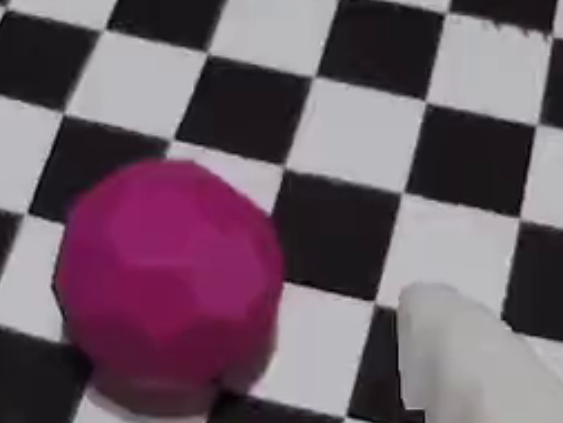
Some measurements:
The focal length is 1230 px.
How wide does the pink faceted ball seen at (x=165, y=274) measure?
3.2 cm
